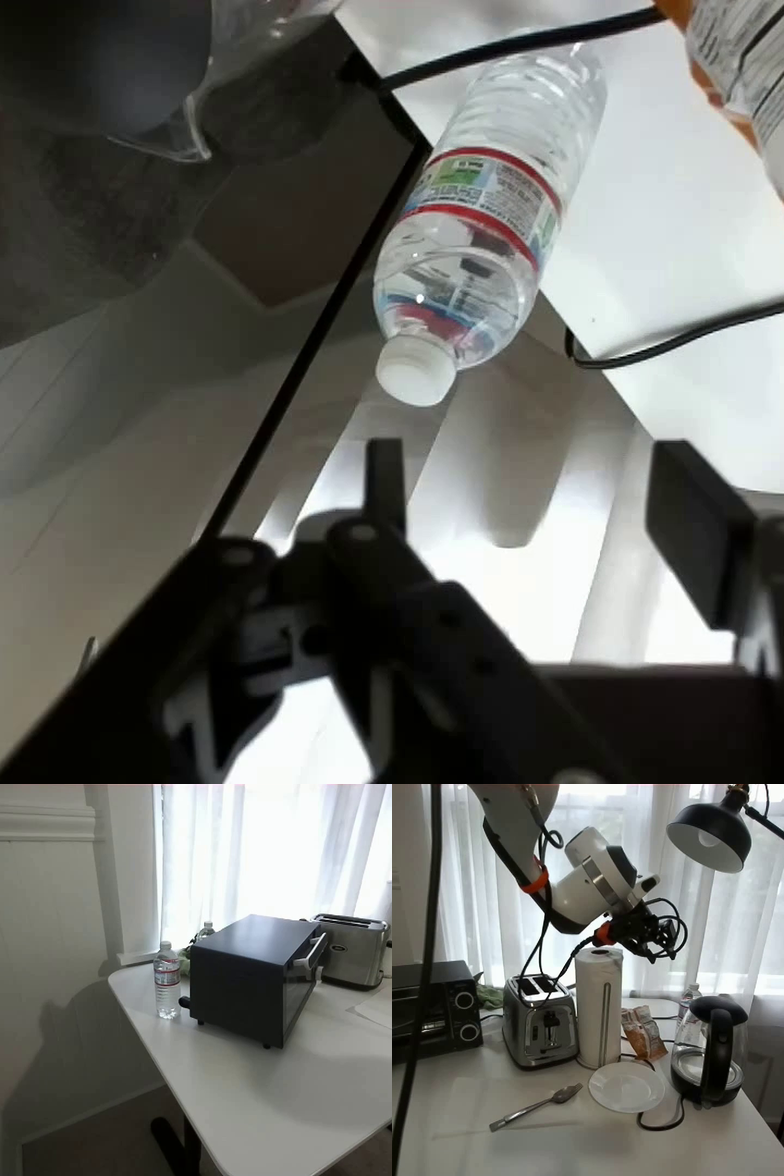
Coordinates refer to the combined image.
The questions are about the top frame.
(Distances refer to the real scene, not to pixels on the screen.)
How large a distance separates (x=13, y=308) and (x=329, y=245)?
0.833m

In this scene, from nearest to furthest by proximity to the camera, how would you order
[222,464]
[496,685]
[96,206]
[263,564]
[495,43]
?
[496,685], [263,564], [495,43], [96,206], [222,464]

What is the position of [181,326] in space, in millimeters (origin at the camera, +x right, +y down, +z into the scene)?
(-507, -157, 1926)

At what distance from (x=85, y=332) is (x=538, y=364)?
4.032 ft

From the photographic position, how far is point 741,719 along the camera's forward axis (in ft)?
0.289

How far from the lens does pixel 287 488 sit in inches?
40.33

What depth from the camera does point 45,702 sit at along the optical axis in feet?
4.941

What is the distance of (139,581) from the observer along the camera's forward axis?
1601mm

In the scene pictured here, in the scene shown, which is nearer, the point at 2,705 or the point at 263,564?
the point at 263,564

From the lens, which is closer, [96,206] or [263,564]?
[263,564]

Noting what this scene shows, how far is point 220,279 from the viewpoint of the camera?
2018 millimetres

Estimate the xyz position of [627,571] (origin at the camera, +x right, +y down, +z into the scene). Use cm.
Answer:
(17.8, 13.6, 60.9)

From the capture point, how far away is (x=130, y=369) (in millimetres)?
1816

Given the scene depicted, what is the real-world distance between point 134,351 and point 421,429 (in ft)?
3.707

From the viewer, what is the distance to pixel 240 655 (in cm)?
11.1

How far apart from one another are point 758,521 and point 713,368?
16.84 inches

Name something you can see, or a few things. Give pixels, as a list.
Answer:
- water bottle (486, 206)

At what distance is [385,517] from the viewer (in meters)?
0.129
